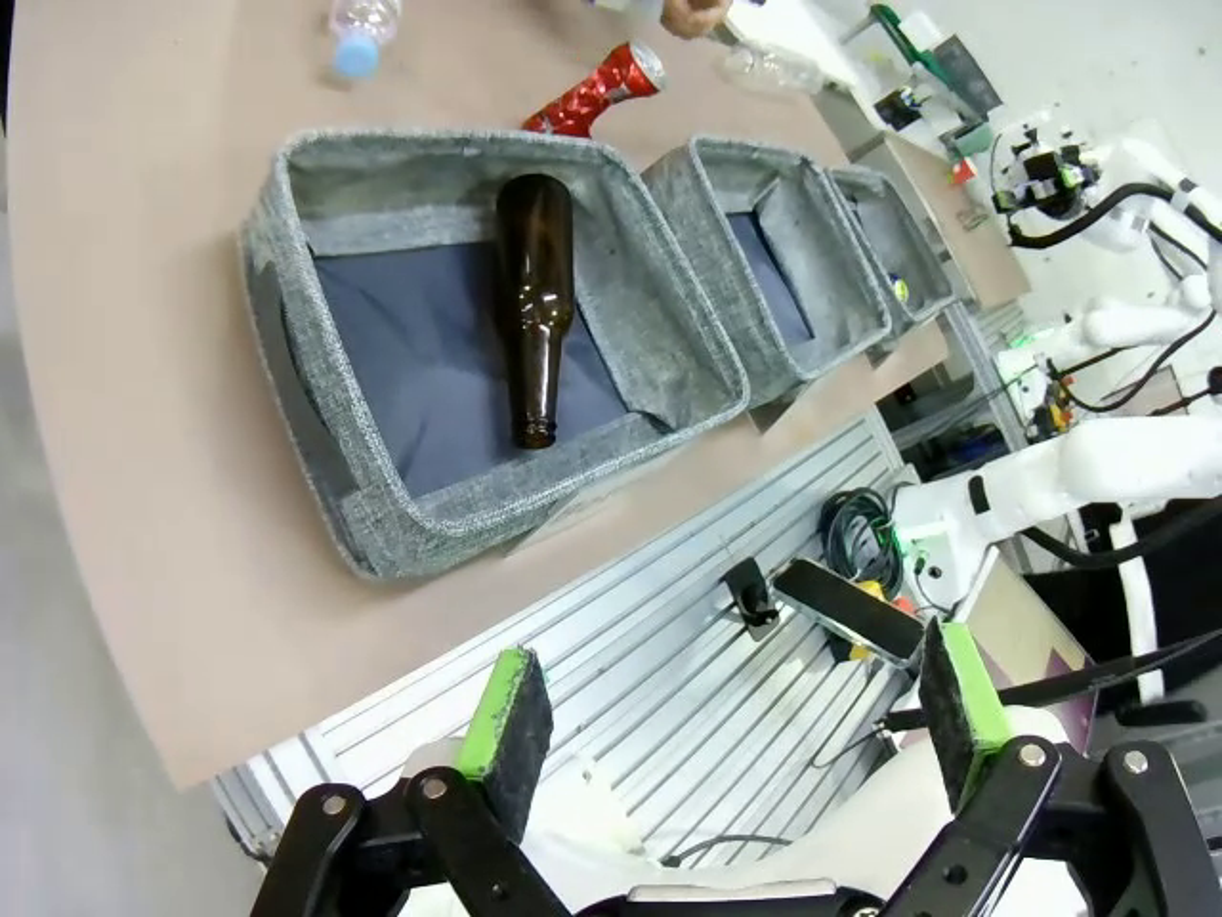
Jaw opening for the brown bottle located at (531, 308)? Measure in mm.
47 mm
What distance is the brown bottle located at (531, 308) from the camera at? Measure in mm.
414 mm
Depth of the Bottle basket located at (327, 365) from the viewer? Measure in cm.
28.7 cm
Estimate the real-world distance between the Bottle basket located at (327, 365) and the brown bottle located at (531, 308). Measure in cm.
15.8 cm
